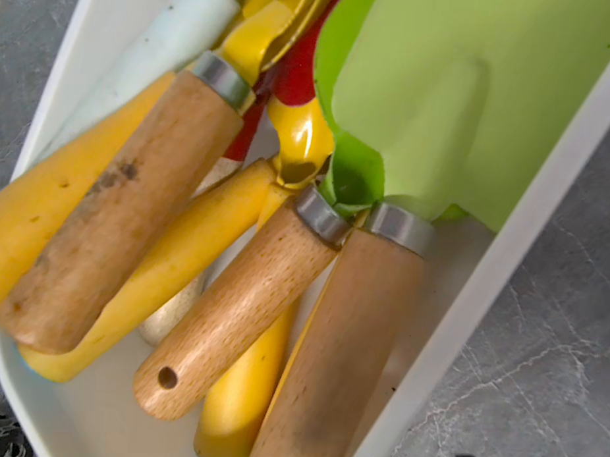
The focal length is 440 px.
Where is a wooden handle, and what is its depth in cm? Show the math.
Location: (338, 342)
Endpoints: (284, 373), (364, 408)
Size in the image = sqrt((364 - 284)^2 + (408 - 373)^2) = 87 px
True size ≈ 2.4 cm
Depth = focal length * true size / size in the image = 440 * 2.4 / 87 = 12.1 cm
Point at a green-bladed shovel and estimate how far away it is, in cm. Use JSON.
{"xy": [488, 33], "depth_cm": 11.7}
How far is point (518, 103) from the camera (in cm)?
11.8
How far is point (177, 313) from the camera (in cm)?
16.8
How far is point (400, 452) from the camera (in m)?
0.16
